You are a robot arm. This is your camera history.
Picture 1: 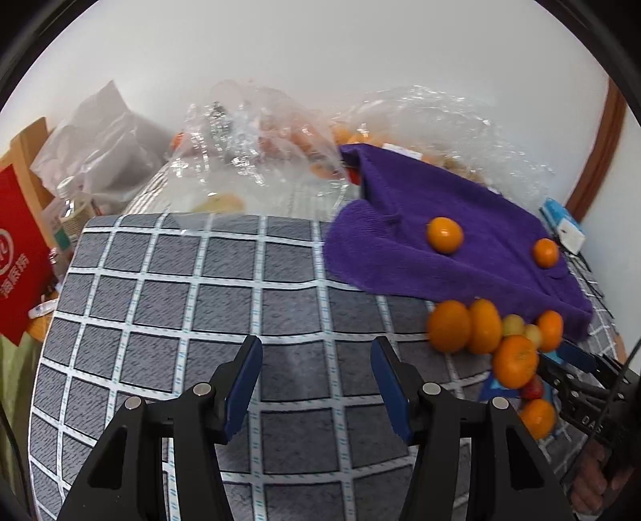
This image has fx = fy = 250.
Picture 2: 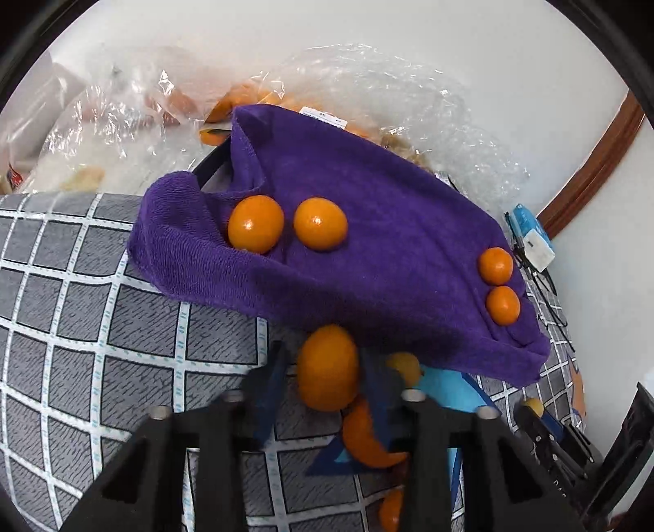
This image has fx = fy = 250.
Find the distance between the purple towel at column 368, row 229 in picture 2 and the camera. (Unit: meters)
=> 0.201
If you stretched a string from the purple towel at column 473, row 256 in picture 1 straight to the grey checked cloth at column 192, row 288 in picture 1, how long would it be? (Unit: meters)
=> 0.254
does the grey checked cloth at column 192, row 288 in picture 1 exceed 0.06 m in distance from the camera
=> yep
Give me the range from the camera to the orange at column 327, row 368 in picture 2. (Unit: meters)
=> 0.102
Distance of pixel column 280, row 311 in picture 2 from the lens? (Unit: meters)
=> 0.120
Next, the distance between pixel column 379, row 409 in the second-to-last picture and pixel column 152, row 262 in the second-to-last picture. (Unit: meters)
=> 0.179
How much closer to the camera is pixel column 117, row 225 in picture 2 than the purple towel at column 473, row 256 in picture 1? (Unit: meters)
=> 0.100
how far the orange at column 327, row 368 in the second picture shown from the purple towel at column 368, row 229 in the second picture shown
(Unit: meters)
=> 0.132
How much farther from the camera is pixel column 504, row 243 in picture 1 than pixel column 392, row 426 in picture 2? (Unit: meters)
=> 0.182
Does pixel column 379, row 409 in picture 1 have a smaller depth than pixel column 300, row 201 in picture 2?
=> yep
